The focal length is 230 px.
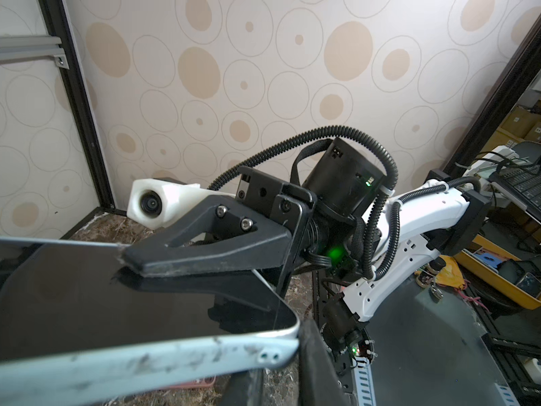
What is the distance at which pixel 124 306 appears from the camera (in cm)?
7.3

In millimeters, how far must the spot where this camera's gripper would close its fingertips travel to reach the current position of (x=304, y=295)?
588

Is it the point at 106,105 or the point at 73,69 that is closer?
the point at 73,69

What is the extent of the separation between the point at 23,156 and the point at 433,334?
111.3 cm

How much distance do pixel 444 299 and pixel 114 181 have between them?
1143mm

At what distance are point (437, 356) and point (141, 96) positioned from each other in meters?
1.001

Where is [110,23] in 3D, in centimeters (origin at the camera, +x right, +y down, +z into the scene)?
(-36.5, -38.5, 53.7)

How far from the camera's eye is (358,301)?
442 mm

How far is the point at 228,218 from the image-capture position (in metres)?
0.148

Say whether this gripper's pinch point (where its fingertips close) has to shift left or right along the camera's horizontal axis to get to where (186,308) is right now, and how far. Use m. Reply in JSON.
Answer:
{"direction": "left", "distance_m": 0.033}

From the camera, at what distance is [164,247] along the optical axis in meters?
0.106

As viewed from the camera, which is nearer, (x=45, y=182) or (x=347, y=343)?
(x=347, y=343)

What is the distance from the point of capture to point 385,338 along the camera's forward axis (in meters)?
0.582

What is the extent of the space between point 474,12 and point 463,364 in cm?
76.0

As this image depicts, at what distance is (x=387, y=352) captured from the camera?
55.5 cm

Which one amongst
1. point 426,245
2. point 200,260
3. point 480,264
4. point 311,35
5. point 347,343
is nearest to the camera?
point 200,260

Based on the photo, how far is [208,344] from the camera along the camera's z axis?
0.066 meters

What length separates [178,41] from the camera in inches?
21.12

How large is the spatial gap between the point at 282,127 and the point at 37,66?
571mm

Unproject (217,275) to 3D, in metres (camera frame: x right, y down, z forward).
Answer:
(-0.025, 0.033, 0.112)

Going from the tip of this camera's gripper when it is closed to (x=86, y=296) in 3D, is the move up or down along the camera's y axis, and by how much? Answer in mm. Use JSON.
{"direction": "up", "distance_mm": 23}

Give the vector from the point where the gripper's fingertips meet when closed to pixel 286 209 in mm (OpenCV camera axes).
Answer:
(6, -47, 50)

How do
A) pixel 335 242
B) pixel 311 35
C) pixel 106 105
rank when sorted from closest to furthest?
1. pixel 335 242
2. pixel 311 35
3. pixel 106 105

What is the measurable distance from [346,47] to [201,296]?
1.887ft

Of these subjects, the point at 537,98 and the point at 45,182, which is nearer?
the point at 537,98

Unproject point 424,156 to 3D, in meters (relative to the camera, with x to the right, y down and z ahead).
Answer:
(0.420, -0.119, 0.601)

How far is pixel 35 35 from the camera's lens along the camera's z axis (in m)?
0.512
